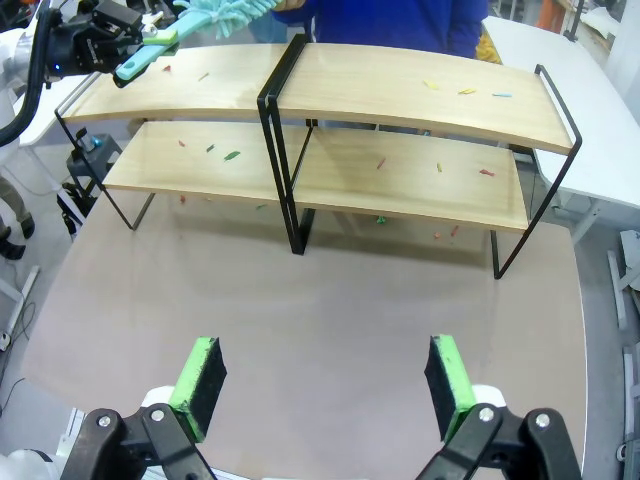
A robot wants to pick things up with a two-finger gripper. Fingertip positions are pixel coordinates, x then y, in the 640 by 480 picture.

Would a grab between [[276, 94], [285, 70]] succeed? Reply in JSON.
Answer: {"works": false, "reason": "too_narrow"}

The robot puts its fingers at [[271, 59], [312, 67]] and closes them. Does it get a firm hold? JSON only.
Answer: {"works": true}

